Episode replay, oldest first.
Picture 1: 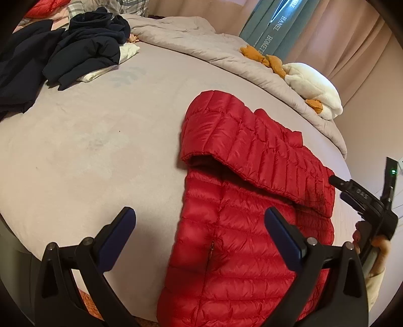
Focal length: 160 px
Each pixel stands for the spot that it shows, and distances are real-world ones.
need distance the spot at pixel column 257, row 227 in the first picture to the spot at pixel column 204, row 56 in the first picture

It's about 68.0 centimetres.

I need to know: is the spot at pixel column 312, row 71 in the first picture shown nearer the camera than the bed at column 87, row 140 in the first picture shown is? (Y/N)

N.

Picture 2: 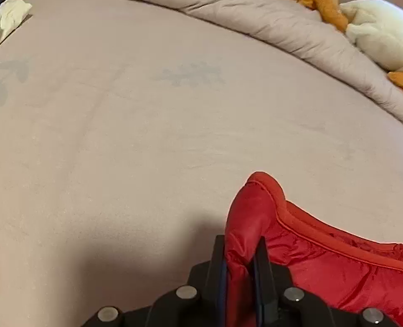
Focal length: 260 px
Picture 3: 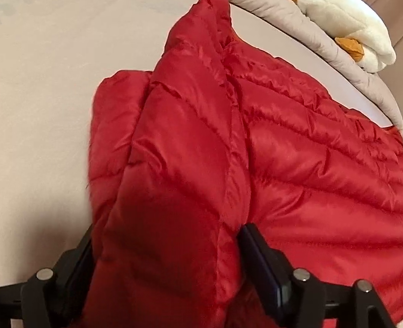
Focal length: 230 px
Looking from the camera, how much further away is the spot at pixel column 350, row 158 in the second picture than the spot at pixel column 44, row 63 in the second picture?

The gap is 7.6 centimetres.

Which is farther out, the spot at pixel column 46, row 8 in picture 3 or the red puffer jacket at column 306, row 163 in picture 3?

Looks like the spot at pixel column 46, row 8 in picture 3.

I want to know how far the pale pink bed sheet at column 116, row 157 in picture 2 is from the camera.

23.9 centimetres.

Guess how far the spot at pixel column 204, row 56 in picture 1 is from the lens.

About 56.2 centimetres from the camera.

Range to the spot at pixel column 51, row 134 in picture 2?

Estimated at 23.0 centimetres.

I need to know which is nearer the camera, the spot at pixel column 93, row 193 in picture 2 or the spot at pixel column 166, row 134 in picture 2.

The spot at pixel column 93, row 193 in picture 2.

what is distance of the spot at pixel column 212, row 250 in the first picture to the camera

18.2 centimetres from the camera.

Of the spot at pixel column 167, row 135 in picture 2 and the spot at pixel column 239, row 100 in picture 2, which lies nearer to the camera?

Pretty sure it's the spot at pixel column 167, row 135 in picture 2.

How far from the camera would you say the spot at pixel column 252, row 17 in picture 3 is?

Roughly 49.4 centimetres from the viewpoint.

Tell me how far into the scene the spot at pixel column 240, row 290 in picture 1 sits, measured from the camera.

Close to 15.3 centimetres.

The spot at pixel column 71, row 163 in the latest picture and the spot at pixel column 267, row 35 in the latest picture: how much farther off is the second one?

Roughly 32.0 centimetres.

